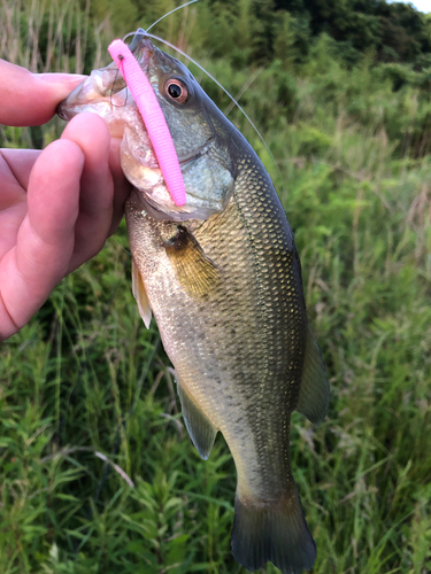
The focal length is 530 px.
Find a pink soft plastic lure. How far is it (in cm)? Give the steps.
Pixel: (151, 119)
Endpoints: (118, 40), (184, 203)
Apparent span = √((184 − 118)² + (203 − 40)²) = 176 px
Physical span ≈ 7.2 cm
Distance from the camera = focal length × physical span / apparent span = 530 × 7.2 / 176 = 21.7 cm
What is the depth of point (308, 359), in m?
0.273
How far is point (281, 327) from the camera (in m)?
0.254
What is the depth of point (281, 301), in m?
0.251
